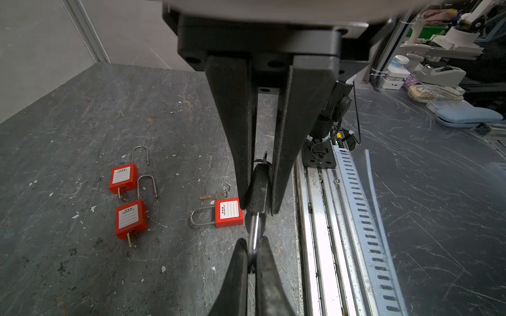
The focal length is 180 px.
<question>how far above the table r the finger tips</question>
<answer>The drop is 7.8 inches.</answer>
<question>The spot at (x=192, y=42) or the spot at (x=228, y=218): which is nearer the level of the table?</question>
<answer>It's the spot at (x=228, y=218).</answer>
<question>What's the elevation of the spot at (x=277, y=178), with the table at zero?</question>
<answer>It's 8.8 inches up.</answer>
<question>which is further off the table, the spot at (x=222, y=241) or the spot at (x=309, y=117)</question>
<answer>It's the spot at (x=309, y=117).</answer>
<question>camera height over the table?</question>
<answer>It's 11.9 inches up.</answer>
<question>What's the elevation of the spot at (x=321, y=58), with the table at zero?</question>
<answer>It's 10.8 inches up.</answer>
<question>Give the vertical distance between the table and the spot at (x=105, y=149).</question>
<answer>It's 0.0 inches up.</answer>
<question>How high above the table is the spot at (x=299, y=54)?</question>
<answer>It's 10.8 inches up.</answer>
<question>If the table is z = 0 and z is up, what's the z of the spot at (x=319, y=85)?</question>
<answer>Its height is 10.5 inches.</answer>
